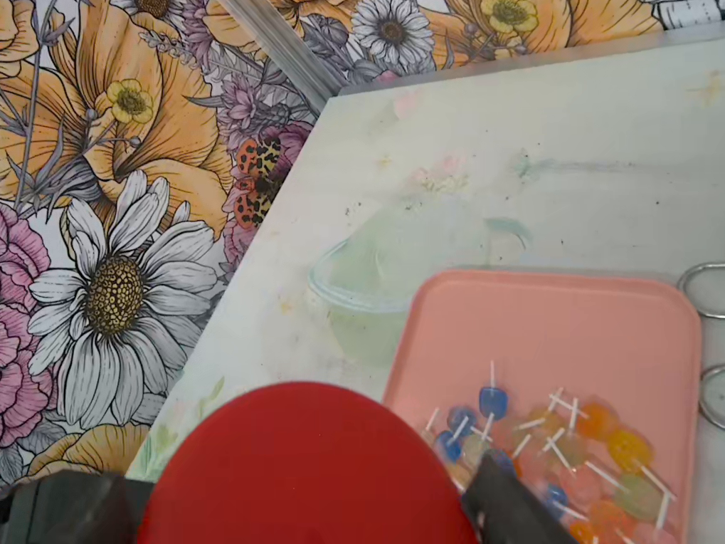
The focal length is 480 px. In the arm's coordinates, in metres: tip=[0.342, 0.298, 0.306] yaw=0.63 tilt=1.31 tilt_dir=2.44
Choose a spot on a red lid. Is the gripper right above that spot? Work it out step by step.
Red lid: pixel (302, 520)
Spot straight below the gripper: (309, 490)
Error right in the image ≈ 0.008 m
Error up in the image ≈ -0.008 m
Image right, in the arm's axes = (cos(yaw), sin(yaw)) = (cos(0.63), sin(0.63)) = (0.808, 0.589)
Image up, in the arm's axes = (-sin(yaw), cos(yaw)) = (-0.589, 0.808)
Move = error right × image right + error up × image up = 0.008 × (0.808, 0.589) + (-0.008) × (-0.589, 0.808) = (0.011, -0.002) m
New position = tip + move = (0.342, 0.298) + (0.011, -0.002) = (0.353, 0.296) m
Length of the move = √(0.011² + (-0.002)²) = 0.011 m
Lined up (within 0.02 m)? 0.011 < 0.02, so yes
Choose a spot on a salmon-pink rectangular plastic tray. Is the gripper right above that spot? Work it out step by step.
Salmon-pink rectangular plastic tray: pixel (606, 338)
Spot straight below the gripper: (309, 490)
Error right in the image ≈ 0.028 m
Error up in the image ≈ 0.152 m
Image right, in the arm's axes = (cos(yaw), sin(yaw)) = (cos(0.63), sin(0.63)) = (0.808, 0.589)
Image up, in the arm's axes = (-sin(yaw), cos(yaw)) = (-0.589, 0.808)
Move = error right × image right + error up × image up = 0.028 × (0.808, 0.589) + 0.152 × (-0.589, 0.808) = (-0.067, 0.139) m
New position = tip + move = (0.342, 0.298) + (-0.067, 0.139) = (0.275, 0.437) m
Length of the move = √((-0.067)² + 0.139²) = 0.154 m
Lined up (within 0.02 m)? 0.154 ≥ 0.02, so no
